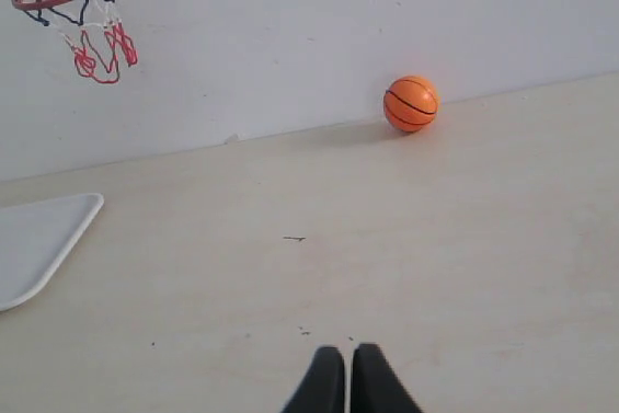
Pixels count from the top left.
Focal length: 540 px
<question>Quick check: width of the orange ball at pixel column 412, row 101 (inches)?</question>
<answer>around 2.4in</answer>
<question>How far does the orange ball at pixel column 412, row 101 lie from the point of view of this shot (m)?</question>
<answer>around 0.582m</answer>
